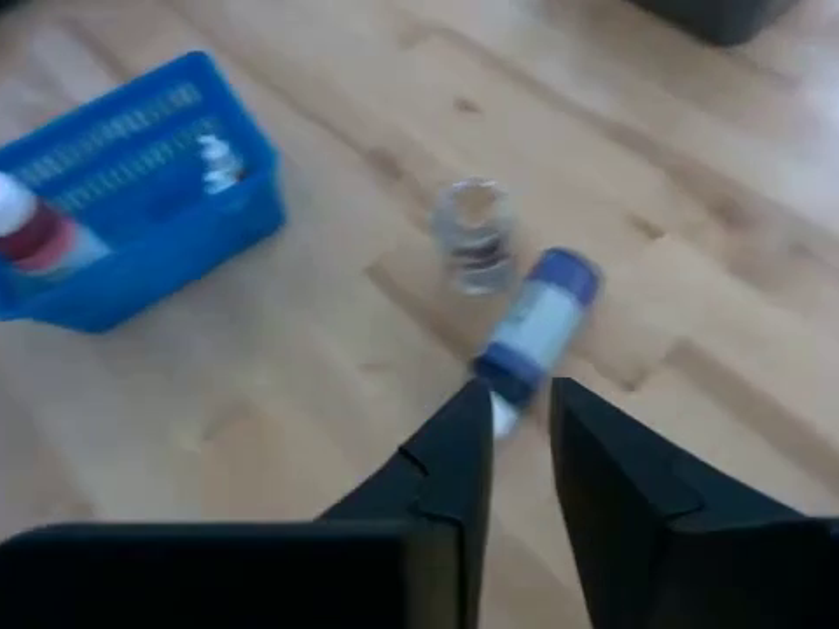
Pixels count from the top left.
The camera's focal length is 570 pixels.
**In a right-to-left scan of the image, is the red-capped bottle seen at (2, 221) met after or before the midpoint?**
after

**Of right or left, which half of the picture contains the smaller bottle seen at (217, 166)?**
left

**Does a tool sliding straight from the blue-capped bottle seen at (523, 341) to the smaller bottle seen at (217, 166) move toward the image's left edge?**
yes

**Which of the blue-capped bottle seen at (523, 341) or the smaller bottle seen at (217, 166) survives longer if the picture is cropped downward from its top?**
the blue-capped bottle

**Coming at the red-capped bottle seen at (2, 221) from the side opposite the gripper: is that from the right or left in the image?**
left

